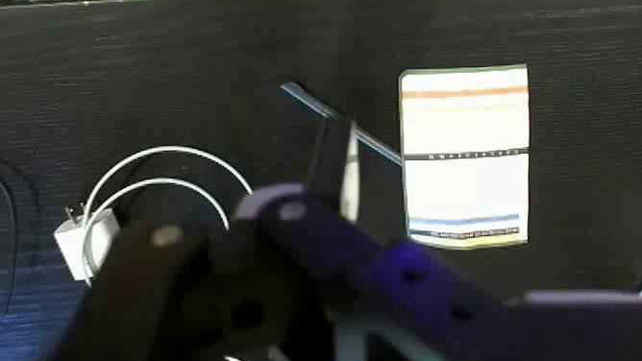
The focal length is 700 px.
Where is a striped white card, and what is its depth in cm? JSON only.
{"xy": [466, 160], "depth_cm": 56.9}
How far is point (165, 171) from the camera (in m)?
0.57
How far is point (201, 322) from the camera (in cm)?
10.4
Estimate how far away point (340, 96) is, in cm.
55.4
